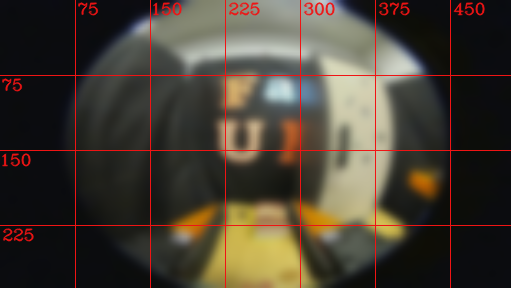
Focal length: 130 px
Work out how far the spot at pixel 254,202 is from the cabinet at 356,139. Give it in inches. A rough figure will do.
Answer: Roughly 33 inches
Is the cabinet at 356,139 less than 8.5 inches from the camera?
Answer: No
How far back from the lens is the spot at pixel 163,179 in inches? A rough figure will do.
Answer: Roughly 25 inches
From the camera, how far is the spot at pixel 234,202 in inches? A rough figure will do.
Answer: Roughly 37 inches
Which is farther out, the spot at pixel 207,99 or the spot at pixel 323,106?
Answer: The spot at pixel 207,99
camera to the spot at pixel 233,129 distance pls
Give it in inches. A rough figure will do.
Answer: Roughly 35 inches
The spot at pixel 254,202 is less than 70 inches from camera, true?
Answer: Yes
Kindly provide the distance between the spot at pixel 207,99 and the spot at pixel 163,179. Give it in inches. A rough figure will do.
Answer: Roughly 29 inches
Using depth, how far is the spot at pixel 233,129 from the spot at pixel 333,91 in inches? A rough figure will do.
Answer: Roughly 27 inches
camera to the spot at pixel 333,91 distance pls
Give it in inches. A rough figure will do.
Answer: Roughly 13 inches
